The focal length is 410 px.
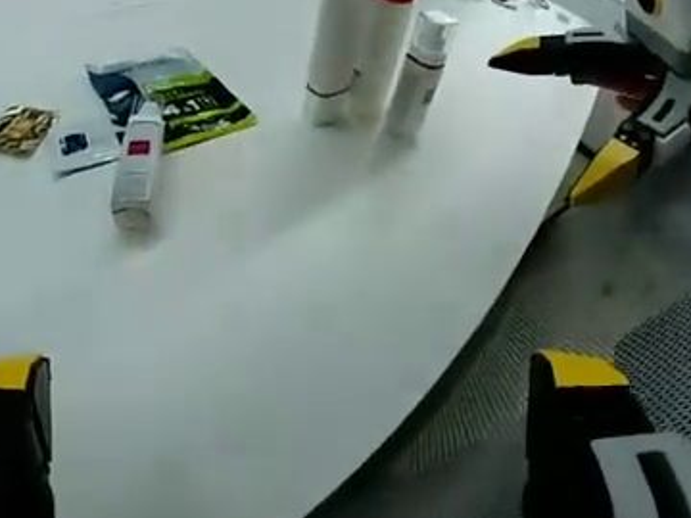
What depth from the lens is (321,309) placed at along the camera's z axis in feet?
0.798

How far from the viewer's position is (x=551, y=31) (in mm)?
931

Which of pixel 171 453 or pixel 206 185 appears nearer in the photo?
pixel 171 453

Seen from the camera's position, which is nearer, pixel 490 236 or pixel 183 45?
pixel 490 236

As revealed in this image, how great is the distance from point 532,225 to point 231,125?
28.2 cm

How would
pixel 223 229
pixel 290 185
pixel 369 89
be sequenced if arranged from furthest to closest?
pixel 369 89 > pixel 290 185 > pixel 223 229

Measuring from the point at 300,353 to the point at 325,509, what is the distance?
9.0 cm

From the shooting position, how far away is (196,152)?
0.294 m

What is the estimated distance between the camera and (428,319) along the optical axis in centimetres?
25.8

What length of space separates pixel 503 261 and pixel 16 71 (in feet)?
1.695

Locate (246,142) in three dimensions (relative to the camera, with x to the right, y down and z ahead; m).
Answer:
(-0.080, -0.094, 0.314)

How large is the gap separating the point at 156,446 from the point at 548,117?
1.883ft

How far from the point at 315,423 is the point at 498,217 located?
23.0cm

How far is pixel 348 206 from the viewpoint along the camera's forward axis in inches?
11.80

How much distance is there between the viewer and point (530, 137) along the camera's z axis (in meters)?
0.445

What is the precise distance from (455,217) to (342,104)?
0.472ft

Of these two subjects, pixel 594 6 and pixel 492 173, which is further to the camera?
pixel 594 6

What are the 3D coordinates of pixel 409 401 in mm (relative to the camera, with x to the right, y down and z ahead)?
(38, 83, 221)

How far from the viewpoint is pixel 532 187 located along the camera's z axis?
380mm

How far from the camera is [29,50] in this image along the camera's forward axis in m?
0.321

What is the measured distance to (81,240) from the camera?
8.71 inches

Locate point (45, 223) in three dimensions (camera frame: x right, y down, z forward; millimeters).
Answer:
(-200, -15, 218)

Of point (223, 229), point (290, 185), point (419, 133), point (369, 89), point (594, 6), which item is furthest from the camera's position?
point (594, 6)
